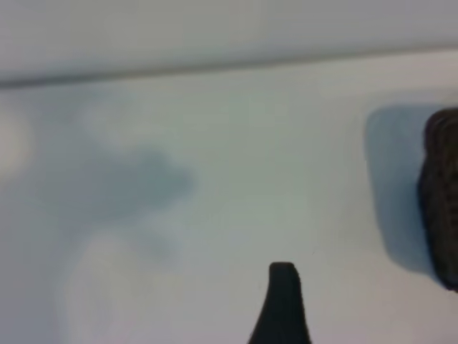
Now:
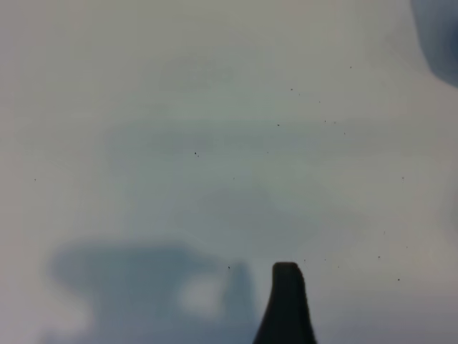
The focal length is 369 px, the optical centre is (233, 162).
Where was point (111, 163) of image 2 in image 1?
out of view
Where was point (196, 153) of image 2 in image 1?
out of view
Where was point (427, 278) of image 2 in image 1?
out of view
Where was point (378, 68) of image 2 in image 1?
[342, 250]
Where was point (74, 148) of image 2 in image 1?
out of view
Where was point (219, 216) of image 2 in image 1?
out of view
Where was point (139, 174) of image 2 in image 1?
out of view
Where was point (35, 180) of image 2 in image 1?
out of view
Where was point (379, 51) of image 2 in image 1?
[344, 229]
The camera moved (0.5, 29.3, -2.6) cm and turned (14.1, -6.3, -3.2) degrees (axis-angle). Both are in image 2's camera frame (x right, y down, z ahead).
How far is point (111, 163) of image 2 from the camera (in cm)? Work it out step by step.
Match in image 1: out of view, so can't triangulate
Depth ≈ 32.5 cm
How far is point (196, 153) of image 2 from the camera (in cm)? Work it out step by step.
Match in image 1: out of view, so can't triangulate
Depth ≈ 33.1 cm
